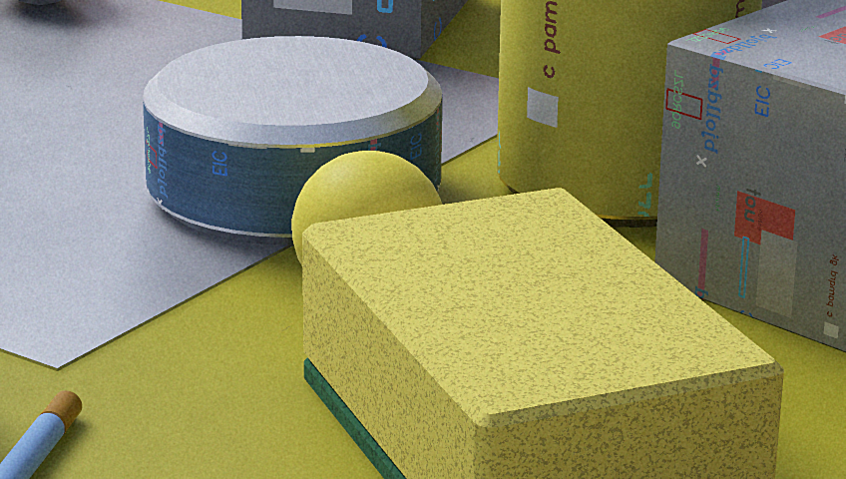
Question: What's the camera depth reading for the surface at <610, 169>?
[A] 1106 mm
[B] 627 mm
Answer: B

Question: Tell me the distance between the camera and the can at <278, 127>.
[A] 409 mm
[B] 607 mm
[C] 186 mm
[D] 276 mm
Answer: B

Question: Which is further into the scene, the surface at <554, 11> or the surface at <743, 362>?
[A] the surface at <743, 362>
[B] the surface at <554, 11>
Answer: B

